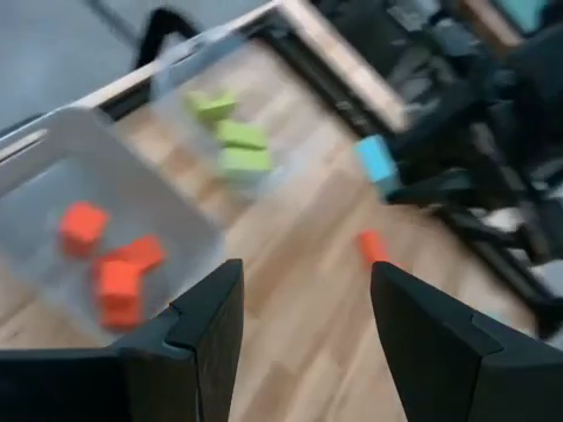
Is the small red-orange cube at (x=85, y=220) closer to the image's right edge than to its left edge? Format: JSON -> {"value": "no"}
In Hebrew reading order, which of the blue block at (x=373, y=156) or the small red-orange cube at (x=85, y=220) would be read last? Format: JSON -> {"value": "the small red-orange cube"}
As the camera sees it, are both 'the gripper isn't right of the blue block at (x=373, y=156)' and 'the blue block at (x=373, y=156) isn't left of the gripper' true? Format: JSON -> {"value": "yes"}
